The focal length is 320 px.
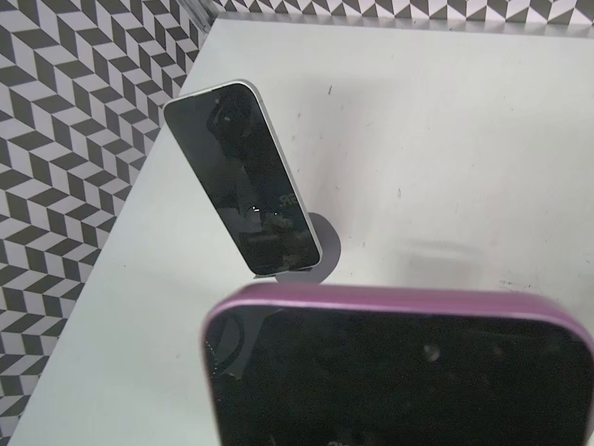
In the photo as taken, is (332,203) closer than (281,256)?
No

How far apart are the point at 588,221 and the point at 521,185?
2.70 inches

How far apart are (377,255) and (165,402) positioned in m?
0.270

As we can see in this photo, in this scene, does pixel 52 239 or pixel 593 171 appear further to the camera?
pixel 52 239

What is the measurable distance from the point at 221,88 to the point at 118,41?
41.4 centimetres

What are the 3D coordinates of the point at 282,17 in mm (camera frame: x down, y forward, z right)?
(-288, 540, -11)

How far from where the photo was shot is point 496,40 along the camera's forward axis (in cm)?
36.3

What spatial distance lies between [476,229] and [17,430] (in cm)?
56.1

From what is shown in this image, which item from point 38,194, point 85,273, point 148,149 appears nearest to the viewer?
point 38,194

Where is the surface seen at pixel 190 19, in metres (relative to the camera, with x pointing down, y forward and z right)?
(-0.314, 0.639, -0.162)

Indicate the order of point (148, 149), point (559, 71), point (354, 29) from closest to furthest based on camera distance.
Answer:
point (559, 71)
point (354, 29)
point (148, 149)

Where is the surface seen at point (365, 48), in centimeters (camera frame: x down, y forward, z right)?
(-22.0, 44.8, 9.9)

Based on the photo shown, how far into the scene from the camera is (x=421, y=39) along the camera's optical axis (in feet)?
1.356

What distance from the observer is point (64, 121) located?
53.1cm

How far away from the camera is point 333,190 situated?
1.247 feet

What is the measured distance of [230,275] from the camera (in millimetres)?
396

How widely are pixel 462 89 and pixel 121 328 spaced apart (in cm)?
48.6

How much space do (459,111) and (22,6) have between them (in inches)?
20.08

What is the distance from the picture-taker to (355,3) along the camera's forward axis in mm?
454

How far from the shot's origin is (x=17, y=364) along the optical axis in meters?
0.507

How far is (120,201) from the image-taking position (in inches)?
23.40

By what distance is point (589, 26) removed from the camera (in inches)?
12.44

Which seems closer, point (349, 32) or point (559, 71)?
point (559, 71)
